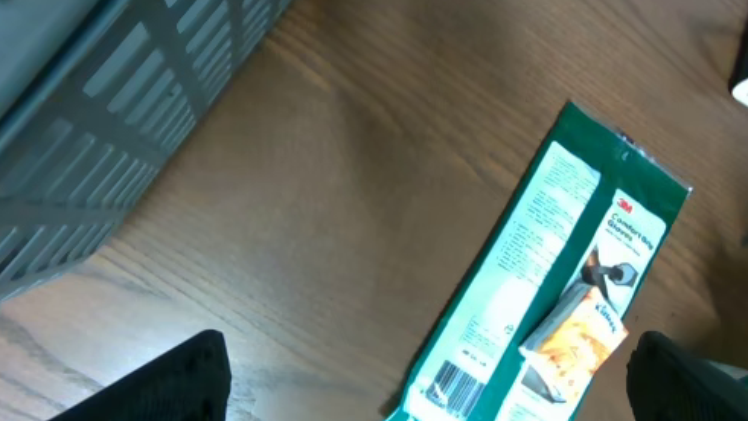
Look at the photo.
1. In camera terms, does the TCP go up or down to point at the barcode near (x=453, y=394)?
down
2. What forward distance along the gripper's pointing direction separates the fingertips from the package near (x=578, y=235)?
10.8 in
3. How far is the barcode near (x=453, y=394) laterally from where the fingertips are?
0.6 in to the right
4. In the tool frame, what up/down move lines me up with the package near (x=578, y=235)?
5.7 in down
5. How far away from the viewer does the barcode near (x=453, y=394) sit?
14.2 in
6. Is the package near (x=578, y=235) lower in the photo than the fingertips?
no
